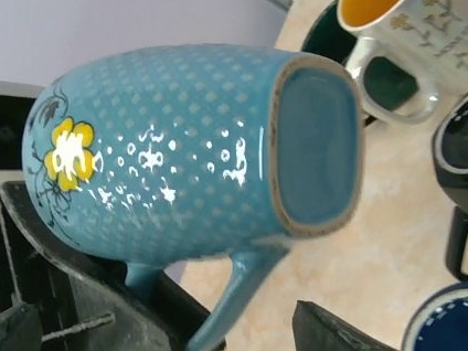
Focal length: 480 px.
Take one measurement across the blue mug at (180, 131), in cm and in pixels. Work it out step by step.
True size ≈ 8.4 cm
Edge pixels: (108, 57), (290, 245)
Apparent size = √((290 - 108)² + (245 - 57)²) = 262 px
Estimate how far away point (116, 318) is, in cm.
18.8
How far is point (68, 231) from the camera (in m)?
0.175
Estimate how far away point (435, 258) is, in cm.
36.9
